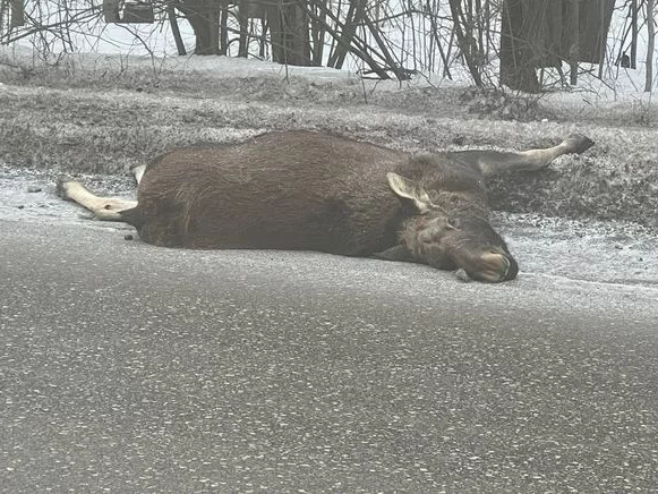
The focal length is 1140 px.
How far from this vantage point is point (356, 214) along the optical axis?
6.79 m

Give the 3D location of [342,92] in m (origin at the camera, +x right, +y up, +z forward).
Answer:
(0.14, 1.56, 11.56)

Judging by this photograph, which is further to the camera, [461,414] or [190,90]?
[190,90]

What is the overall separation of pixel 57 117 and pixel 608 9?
719 centimetres

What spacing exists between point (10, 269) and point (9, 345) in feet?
4.20

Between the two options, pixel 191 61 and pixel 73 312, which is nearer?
pixel 73 312

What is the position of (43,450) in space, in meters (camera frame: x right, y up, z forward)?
(-0.86, -0.61, 3.43)

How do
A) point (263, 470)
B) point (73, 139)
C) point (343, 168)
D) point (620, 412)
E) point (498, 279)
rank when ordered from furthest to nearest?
point (73, 139)
point (343, 168)
point (498, 279)
point (620, 412)
point (263, 470)

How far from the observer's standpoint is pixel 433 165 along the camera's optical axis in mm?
7289

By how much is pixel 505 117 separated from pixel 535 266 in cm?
432

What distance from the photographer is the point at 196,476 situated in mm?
3285

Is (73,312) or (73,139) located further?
(73,139)

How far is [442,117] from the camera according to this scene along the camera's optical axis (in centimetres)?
1047

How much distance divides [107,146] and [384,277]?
11.3ft

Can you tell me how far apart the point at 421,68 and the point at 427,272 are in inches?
291

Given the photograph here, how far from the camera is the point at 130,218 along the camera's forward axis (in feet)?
23.0

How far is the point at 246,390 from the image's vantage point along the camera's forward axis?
4013 mm

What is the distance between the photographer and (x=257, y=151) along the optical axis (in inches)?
276

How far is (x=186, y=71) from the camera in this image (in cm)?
1252

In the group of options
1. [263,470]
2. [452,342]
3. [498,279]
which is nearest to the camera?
[263,470]

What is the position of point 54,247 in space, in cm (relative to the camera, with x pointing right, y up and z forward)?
(-150, 0, 624)

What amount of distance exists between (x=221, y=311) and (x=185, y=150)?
2.38 m

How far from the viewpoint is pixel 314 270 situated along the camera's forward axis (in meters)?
6.10
